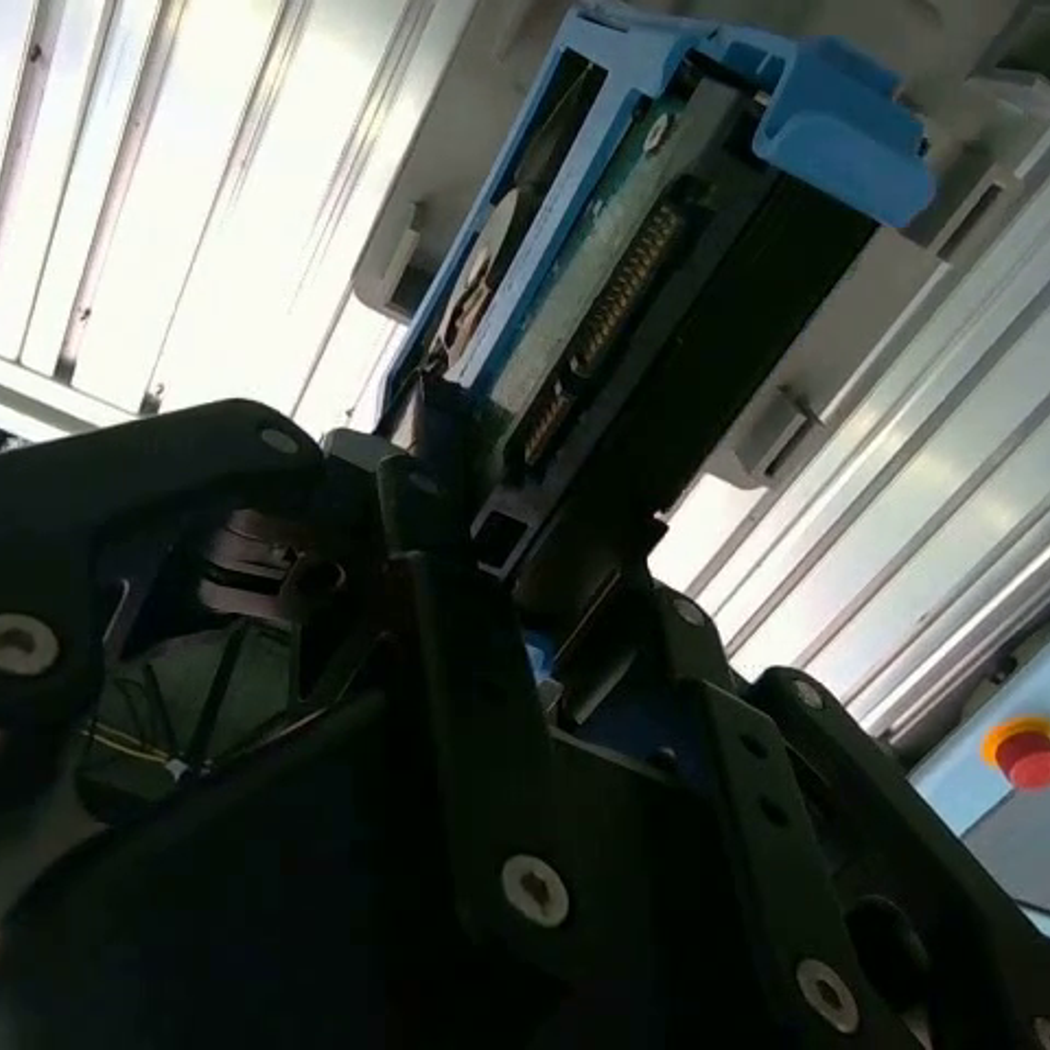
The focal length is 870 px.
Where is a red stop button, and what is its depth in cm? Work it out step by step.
Location: (1031, 760)
Endpoints: (1013, 735), (1049, 784)
Apparent size = √((1049 - 1013)² + (784 - 735)²) = 61 px
Physical size ≈ 3.0 cm
Distance = focal length · physical size / apparent size = 870 · 3.0 / 61 = 42.8 cm
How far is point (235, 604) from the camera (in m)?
0.106
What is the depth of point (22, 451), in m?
0.087
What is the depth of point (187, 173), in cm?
34.4
